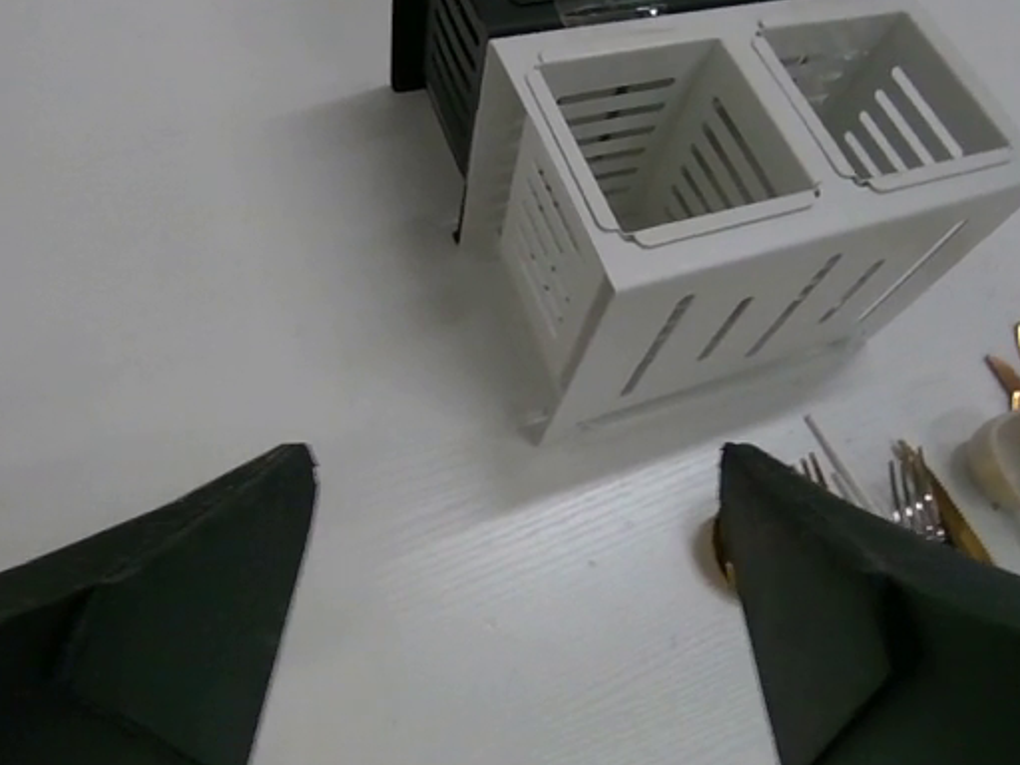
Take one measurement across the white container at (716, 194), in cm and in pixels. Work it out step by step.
Real size ~ 21.6 cm
Edges: (486, 250), (984, 93)
Apparent size = sqrt((984 - 486)**2 + (250 - 93)**2) = 522 px
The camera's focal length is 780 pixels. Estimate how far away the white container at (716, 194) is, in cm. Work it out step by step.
Depth = focal length * real size / apparent size = 780 * 21.6 / 522 = 32.3 cm
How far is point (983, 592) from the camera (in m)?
0.075
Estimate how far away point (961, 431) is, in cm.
38.9
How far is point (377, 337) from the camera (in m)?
0.352
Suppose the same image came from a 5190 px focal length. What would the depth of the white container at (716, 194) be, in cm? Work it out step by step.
Depth = focal length * real size / apparent size = 5190 * 21.6 / 522 = 214.8 cm
